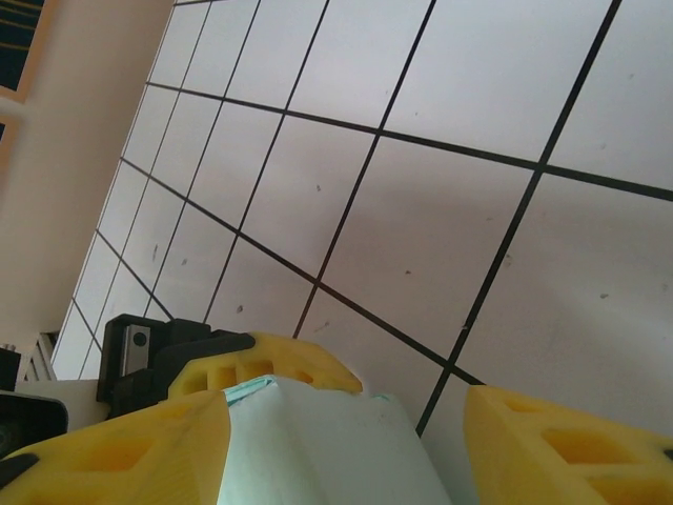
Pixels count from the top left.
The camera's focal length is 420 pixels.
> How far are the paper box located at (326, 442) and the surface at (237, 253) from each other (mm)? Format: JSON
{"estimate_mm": 231}
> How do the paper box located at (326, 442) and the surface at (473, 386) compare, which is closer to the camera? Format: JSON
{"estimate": "surface at (473, 386)"}
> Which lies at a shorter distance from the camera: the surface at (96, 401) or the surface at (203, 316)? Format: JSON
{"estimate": "surface at (96, 401)"}
